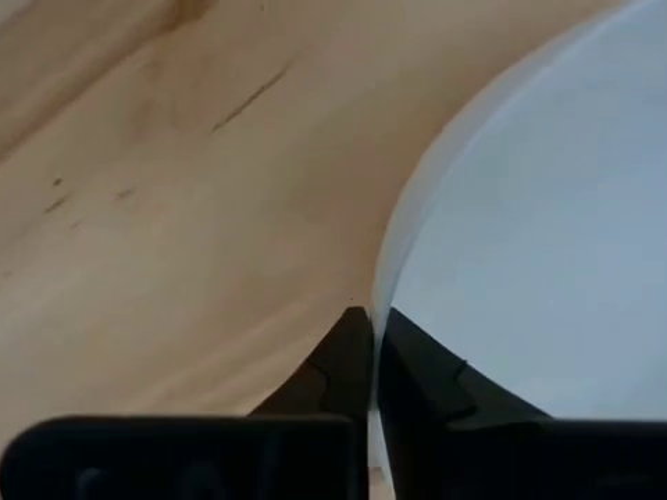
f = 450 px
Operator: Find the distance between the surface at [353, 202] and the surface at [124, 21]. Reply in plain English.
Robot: Roughly 7.7 cm.
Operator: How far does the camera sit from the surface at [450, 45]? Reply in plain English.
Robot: 11.9 cm or so.
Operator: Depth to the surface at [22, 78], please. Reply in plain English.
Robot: The surface at [22, 78] sits about 11.9 cm away.
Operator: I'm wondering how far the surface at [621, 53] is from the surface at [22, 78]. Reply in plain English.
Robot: Estimated: 15.8 cm.
